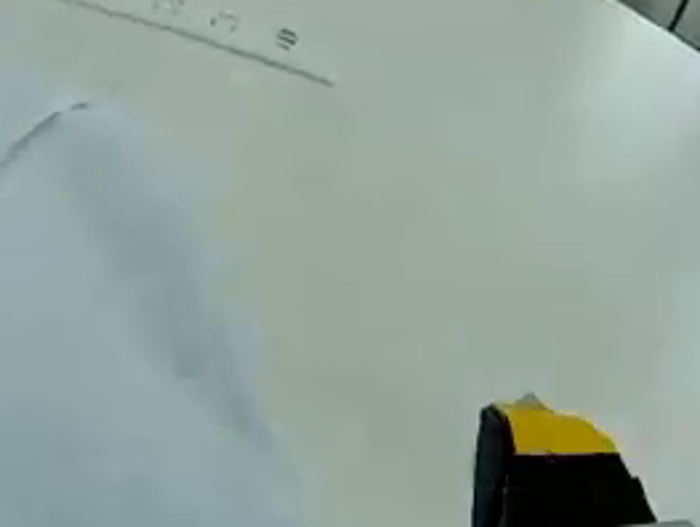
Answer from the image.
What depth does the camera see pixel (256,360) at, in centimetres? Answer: 19.7 cm or so.
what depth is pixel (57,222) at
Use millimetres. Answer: Roughly 199 mm.
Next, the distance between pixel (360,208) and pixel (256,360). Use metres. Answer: 0.099 m or so.
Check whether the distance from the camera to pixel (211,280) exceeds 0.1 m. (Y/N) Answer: Y
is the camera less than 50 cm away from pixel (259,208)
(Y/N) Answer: Y
